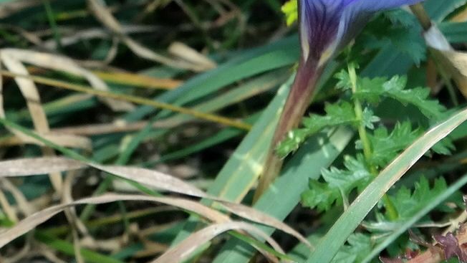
- camera range to the flower stem at x=291, y=117: 22.2 centimeters
- the flower stem at x=291, y=117 measured width: 0.3 centimeters
